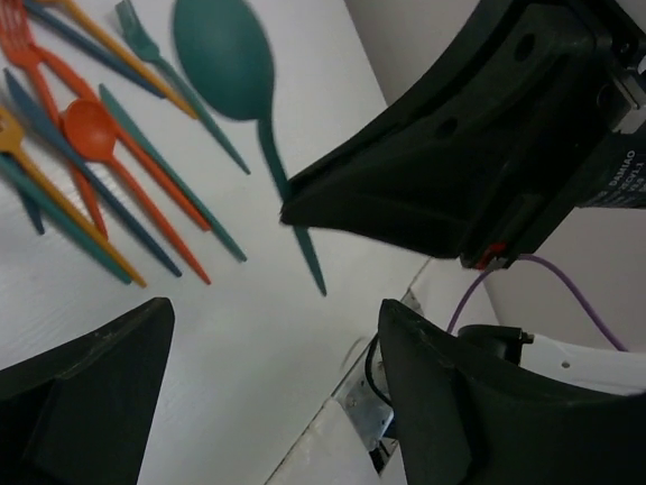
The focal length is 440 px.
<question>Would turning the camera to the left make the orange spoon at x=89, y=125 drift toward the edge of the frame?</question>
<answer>no</answer>
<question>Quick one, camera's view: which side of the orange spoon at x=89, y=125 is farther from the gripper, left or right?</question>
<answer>left</answer>
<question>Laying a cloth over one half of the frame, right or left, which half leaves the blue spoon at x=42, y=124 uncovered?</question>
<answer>right</answer>
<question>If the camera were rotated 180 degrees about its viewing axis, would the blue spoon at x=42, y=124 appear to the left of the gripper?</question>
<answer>no</answer>
